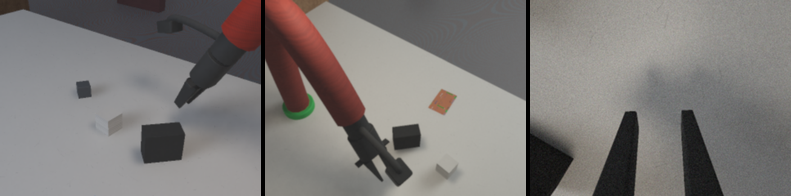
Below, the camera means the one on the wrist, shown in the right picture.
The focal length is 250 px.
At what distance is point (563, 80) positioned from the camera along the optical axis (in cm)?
18.5

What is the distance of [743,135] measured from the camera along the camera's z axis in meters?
0.18

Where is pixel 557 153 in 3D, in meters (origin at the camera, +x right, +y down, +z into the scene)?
(-0.079, 0.042, 0.201)

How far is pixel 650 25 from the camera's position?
16.5 centimetres

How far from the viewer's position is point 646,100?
0.18 m

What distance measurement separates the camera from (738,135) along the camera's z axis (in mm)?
186

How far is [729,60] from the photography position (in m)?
0.17

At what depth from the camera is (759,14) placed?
6.11 inches

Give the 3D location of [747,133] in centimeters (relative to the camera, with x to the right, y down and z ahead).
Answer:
(6.3, 2.5, 18.4)

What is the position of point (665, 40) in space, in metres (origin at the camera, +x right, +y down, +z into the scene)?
(0.004, -0.039, 0.167)

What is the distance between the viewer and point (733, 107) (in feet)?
0.59

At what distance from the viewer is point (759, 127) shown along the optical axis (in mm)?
182
